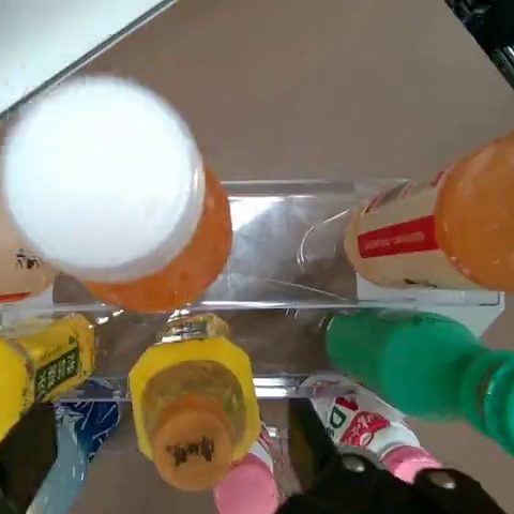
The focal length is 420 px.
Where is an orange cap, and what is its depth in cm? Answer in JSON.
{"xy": [193, 434], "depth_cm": 13.2}
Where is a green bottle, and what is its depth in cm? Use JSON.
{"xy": [419, 359], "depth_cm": 22.7}
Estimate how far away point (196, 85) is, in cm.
47.4
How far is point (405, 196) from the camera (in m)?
0.206
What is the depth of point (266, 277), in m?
0.272
